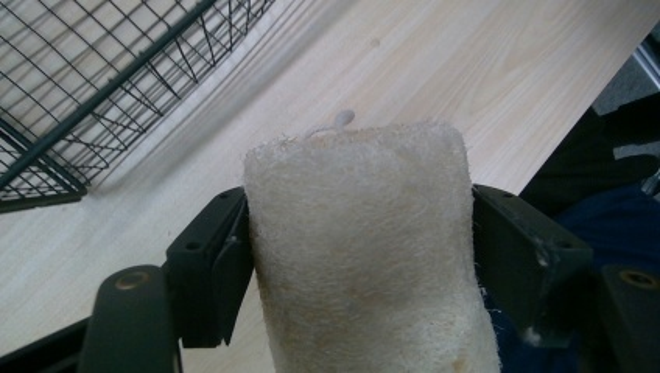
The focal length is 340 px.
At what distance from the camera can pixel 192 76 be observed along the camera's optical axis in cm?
19.2

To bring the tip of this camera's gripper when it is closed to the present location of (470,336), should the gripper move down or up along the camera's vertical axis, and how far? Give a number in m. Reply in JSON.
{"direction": "down", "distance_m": 0.028}

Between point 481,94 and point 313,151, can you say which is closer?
point 313,151

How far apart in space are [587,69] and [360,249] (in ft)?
0.929

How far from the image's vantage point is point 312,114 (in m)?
0.209

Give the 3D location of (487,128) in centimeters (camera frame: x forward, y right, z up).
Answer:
(23.8, 11.3, 4.1)

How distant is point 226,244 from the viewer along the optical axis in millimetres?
75

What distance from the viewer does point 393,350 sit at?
7.7 cm

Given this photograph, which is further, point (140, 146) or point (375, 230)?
point (140, 146)

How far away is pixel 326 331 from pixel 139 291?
1.61 inches

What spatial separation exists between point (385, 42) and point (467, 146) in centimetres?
9.1

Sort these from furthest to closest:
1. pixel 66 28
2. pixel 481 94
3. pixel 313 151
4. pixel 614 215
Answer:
pixel 614 215 > pixel 481 94 > pixel 66 28 > pixel 313 151

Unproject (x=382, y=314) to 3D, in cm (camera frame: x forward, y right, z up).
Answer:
(7.6, 1.2, -2.9)

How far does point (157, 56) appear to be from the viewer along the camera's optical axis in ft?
0.615

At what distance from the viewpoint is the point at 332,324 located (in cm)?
7.8

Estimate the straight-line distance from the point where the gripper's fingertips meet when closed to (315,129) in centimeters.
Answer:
10.8

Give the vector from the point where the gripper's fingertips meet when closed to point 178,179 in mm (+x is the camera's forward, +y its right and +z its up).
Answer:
(81, -97, 10)

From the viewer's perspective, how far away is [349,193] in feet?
0.239

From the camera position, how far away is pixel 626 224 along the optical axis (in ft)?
0.965

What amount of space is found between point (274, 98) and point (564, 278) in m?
0.174

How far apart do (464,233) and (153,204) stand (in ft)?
0.563

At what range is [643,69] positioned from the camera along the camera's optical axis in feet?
2.465

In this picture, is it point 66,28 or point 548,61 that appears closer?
point 66,28

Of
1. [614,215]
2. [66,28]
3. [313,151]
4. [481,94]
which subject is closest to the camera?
[313,151]

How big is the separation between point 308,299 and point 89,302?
0.559 feet

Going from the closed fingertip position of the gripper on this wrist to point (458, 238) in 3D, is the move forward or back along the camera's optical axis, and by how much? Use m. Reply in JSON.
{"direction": "back", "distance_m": 0.033}

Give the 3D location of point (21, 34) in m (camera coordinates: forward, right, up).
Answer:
(0.174, -0.159, 0.078)
